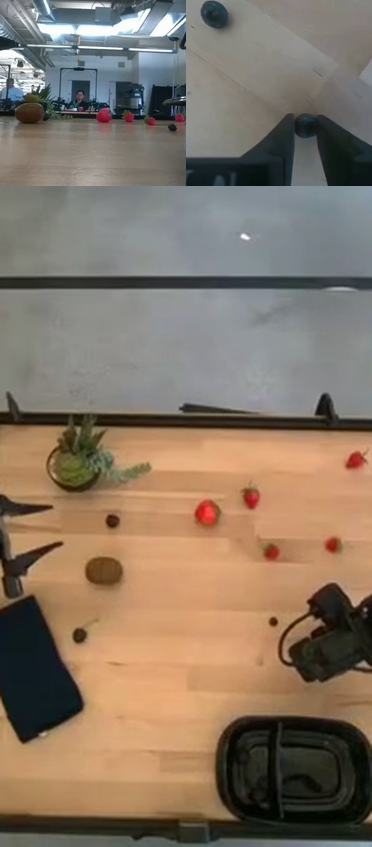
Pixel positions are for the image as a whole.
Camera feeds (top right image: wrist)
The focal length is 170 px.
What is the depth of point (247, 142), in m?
0.11
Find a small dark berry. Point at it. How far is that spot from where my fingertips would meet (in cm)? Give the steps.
Where the fingertips would meet: pixel (308, 122), depth ~ 10.9 cm
Small dark berry: pixel (306, 125), depth ~ 10.2 cm
Forward = object depth - fingertip depth = 10.2 - 10.9 = -0.7 cm
Right of the fingertips ~ -0.2 cm
Down from the fingertips ~ 0.1 cm
Total distance = sqrt(forward**2 + right**2 + down**2) = sqrt((-0.7)**2 + (-0.2)**2 + 0.1**2) = 0.7 cm
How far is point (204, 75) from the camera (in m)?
0.11
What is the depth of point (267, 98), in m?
0.11
